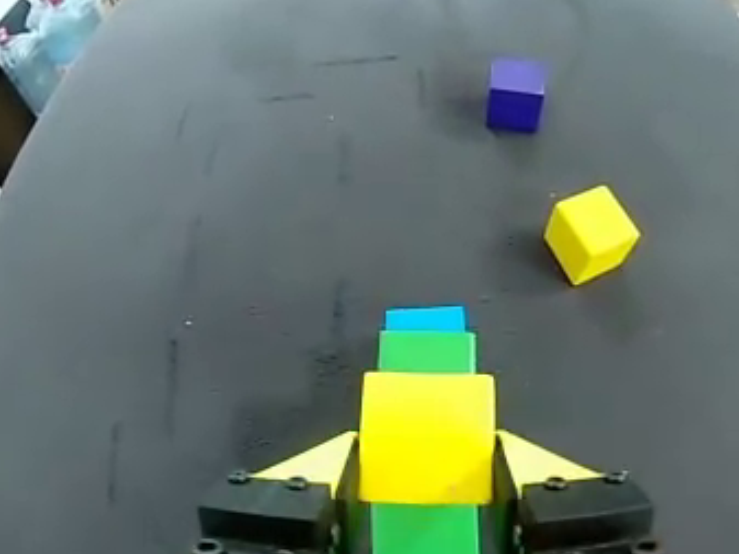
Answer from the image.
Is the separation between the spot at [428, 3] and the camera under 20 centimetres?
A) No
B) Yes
A

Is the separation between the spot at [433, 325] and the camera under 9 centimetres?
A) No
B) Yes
A

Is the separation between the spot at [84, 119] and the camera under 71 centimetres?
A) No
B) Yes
B

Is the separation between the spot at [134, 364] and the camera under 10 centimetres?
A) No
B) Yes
A

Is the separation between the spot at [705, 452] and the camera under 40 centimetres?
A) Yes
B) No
A

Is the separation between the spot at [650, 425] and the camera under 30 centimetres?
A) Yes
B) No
A

